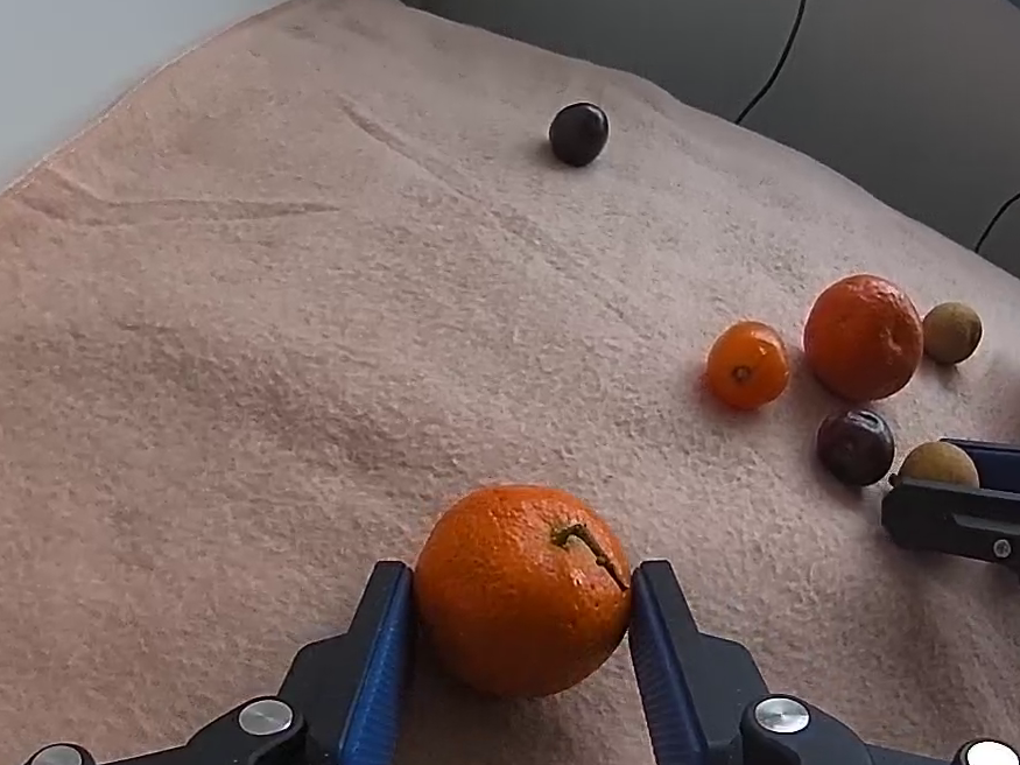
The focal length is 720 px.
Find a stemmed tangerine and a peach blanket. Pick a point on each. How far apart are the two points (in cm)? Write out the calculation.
Stemmed tangerine: at (523, 590), depth ≈ 10.3 cm
Peach blanket: at (72, 380), depth ≈ 13.1 cm
Difference in the image plane ≈ 10.1 cm
Depth difference = 13.1 − 10.3 = 2.8 cm
Distance = √(difference in the image plane² + depth difference²) = √(10.1² + 2.8²) = 10.5 cm
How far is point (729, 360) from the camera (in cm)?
19.0
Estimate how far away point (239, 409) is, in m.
0.143
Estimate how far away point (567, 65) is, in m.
0.334
